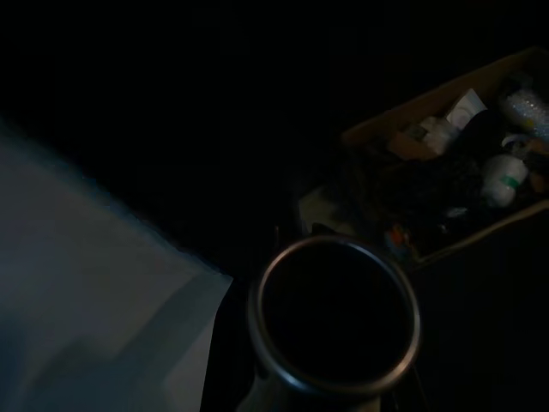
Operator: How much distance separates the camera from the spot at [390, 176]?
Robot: The spot at [390, 176] is at a depth of 529 mm.
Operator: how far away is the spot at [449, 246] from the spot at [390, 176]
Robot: The direct distance between the spot at [390, 176] and the spot at [449, 246] works out to 134 mm.
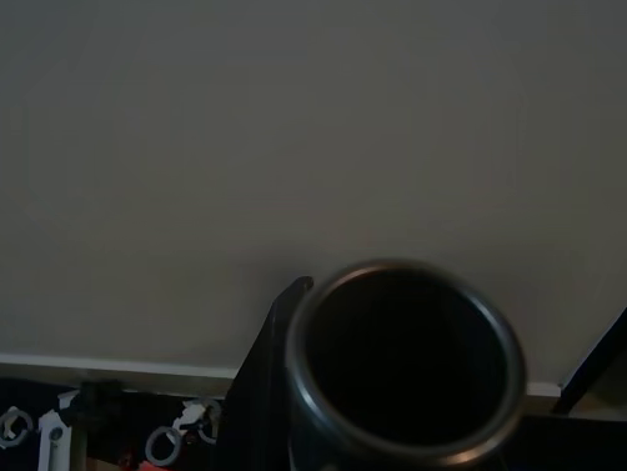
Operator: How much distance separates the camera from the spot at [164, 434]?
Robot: The spot at [164, 434] is at a depth of 687 mm.
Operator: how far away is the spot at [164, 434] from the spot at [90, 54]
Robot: The direct distance between the spot at [90, 54] and the spot at [164, 434] works out to 544 mm.
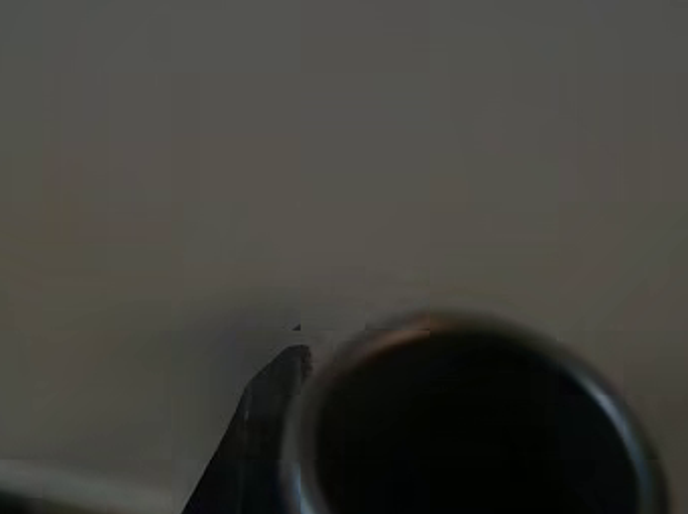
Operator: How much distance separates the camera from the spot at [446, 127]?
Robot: The spot at [446, 127] is at a depth of 349 mm.
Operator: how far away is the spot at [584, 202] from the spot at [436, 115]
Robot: The direct distance between the spot at [436, 115] and the spot at [584, 202] works out to 78 mm.
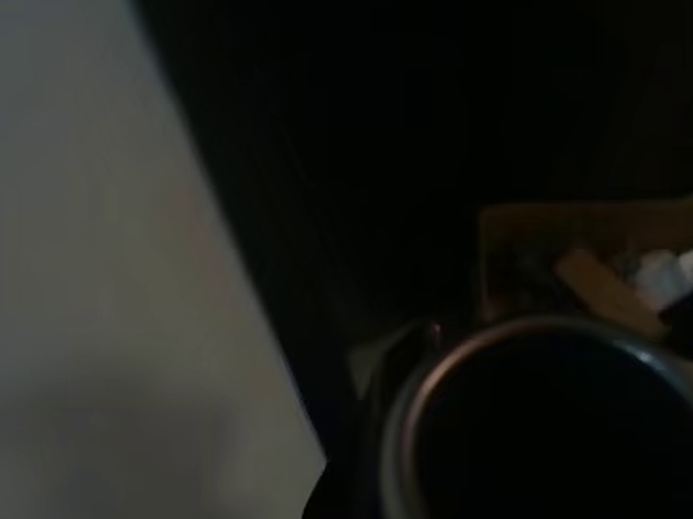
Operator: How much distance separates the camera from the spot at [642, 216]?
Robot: The spot at [642, 216] is at a depth of 727 mm.
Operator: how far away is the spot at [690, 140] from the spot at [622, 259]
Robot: The direct distance between the spot at [622, 259] and the spot at [690, 140] works out to 185 mm.
